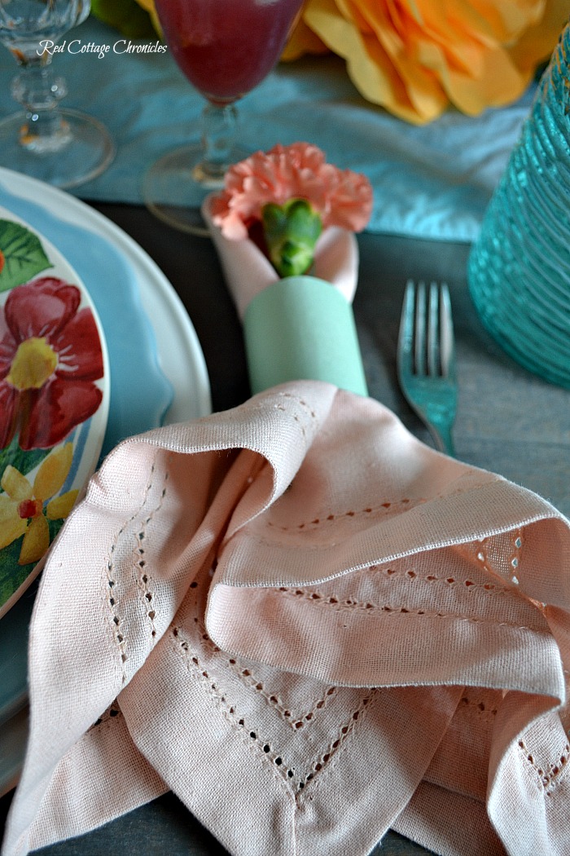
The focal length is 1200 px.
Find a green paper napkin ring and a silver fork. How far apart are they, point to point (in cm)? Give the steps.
Green paper napkin ring: pixel (303, 337), depth ≈ 42.6 cm
Silver fork: pixel (428, 359), depth ≈ 45.8 cm
Gap across the image ≈ 4.9 cm
Depth gap = 45.8 - 42.6 = 3.2 cm
Distance = sqrt(gap across the image^2 + depth gap^2) = sqrt(4.9^2 + 3.2^2) = 5.9 cm
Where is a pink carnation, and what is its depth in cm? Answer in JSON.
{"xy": [291, 184], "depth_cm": 46.2}
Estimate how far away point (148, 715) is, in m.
0.347
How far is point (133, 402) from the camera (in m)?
0.396
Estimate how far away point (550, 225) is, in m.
0.422
